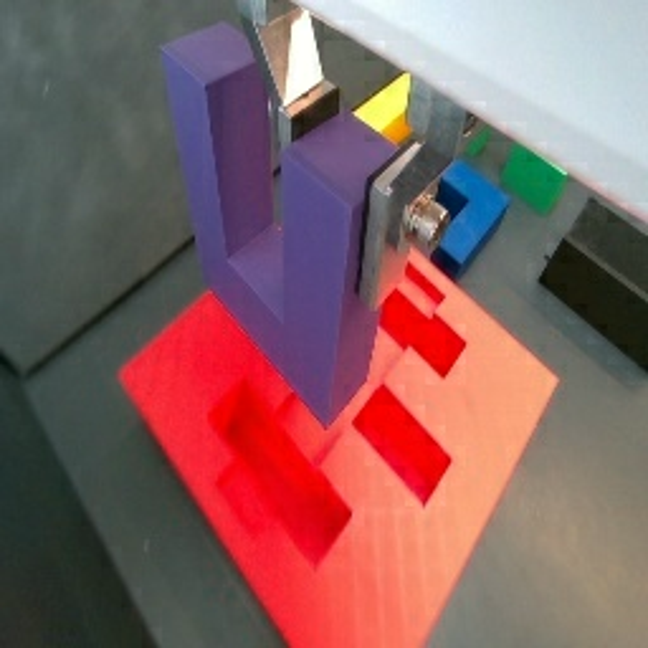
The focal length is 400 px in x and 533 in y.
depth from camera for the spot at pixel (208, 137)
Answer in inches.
6.2 inches.
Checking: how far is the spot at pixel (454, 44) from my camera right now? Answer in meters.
0.067 meters.
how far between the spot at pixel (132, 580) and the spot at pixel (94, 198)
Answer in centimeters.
24.0 centimeters.
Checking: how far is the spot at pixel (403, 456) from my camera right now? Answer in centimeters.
30.7 centimeters.
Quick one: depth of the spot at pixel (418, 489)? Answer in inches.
11.6 inches.
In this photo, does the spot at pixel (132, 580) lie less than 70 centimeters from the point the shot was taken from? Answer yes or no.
Yes.
